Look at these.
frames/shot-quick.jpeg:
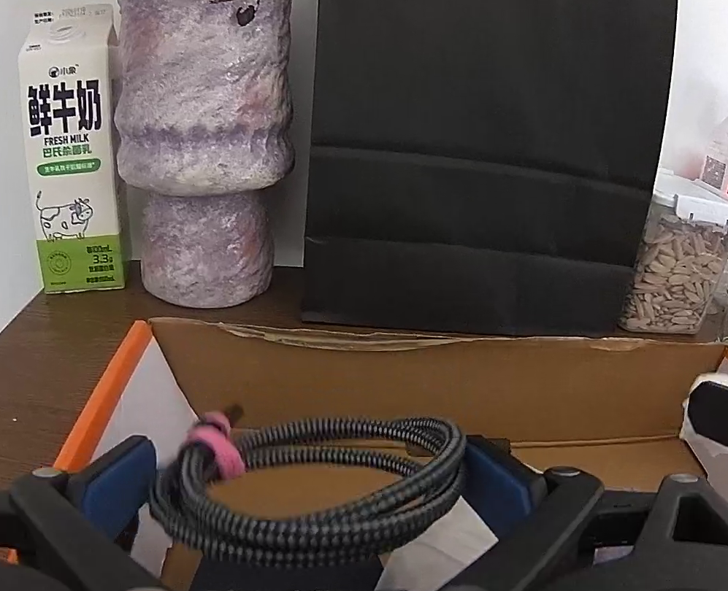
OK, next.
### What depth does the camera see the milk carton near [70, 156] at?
It's 36.0 cm away.

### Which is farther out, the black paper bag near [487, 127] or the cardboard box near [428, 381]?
The black paper bag, I'd say.

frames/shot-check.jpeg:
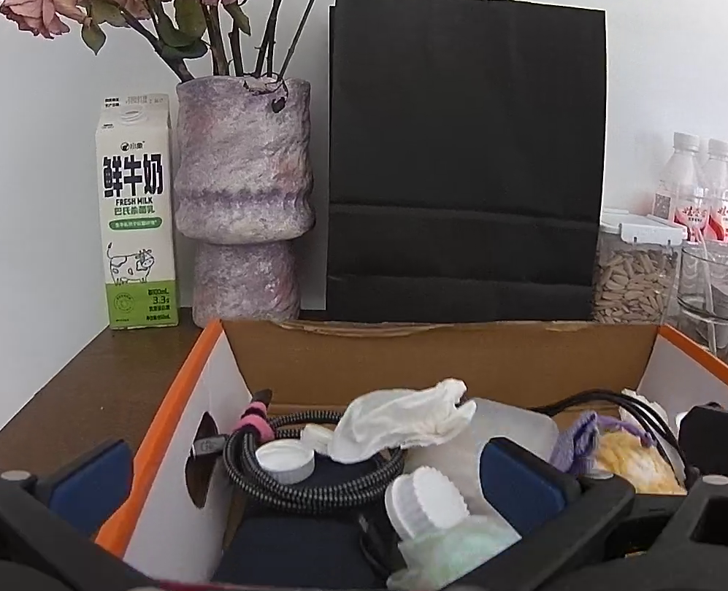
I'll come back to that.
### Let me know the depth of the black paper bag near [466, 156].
46.9 cm, roughly.

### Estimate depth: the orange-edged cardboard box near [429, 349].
The depth is 36.2 cm.

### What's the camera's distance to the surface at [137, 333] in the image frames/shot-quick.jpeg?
The surface at [137, 333] in the image frames/shot-quick.jpeg sits about 22.8 cm away.

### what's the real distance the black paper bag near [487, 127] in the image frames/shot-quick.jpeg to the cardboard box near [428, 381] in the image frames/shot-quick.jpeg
Close to 18.6 cm.

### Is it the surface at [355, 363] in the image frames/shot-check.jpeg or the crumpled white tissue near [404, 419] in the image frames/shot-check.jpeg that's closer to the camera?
That would be the crumpled white tissue near [404, 419] in the image frames/shot-check.jpeg.

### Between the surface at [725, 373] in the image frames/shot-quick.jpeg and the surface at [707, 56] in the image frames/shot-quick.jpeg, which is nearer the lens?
The surface at [725, 373] in the image frames/shot-quick.jpeg, it seems.

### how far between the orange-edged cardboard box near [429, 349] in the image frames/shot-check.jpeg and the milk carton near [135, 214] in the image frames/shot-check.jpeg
I'd say 31.0 cm.

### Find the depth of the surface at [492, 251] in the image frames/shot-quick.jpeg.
Around 38.8 cm.

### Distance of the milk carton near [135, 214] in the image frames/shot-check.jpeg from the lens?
48.5 cm, roughly.

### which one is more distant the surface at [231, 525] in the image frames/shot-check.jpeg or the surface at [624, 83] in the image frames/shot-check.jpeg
The surface at [624, 83] in the image frames/shot-check.jpeg is deeper.

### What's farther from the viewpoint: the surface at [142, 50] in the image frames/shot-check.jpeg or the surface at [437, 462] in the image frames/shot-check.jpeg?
That would be the surface at [142, 50] in the image frames/shot-check.jpeg.

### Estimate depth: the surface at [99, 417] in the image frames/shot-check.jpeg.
Around 35.1 cm.

